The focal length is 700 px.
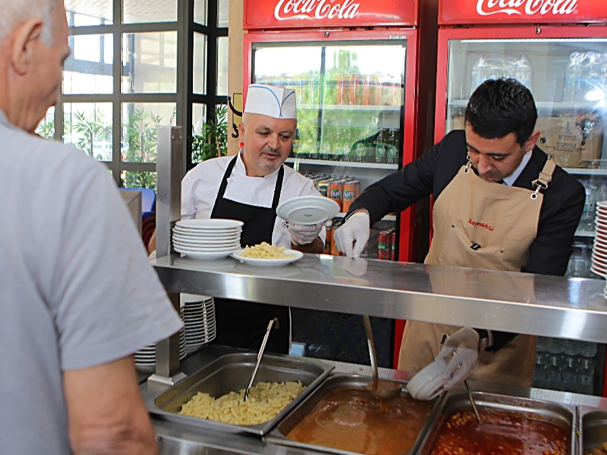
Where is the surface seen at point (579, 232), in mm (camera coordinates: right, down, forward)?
(1534, 26, 3981)

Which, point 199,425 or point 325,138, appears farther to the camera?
point 325,138

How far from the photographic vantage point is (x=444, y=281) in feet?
6.04

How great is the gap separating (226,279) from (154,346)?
53 centimetres

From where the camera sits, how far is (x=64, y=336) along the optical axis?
95cm

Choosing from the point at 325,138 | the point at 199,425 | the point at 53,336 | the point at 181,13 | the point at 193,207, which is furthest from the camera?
the point at 181,13

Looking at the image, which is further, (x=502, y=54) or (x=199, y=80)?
(x=199, y=80)

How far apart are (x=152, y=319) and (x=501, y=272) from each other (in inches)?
49.7

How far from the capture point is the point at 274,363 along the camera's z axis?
2.43 m

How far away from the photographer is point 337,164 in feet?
14.2

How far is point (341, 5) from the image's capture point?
13.1ft

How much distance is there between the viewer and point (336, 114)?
4.48 meters

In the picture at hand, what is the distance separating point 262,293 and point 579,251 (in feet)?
9.69

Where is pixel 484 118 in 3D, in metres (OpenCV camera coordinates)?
(0.63, -0.38, 2.47)

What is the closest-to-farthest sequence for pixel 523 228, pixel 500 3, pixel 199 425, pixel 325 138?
pixel 199 425
pixel 523 228
pixel 500 3
pixel 325 138

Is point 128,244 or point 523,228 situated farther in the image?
point 523,228

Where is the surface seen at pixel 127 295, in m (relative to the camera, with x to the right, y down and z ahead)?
(-0.25, 0.10, 0.98)

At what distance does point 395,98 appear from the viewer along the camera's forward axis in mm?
4215

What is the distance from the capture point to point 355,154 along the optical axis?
4371mm

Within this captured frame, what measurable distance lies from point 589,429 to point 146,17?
740cm

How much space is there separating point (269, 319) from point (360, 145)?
183cm

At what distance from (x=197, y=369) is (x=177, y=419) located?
367mm

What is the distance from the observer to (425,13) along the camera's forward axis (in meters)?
4.09
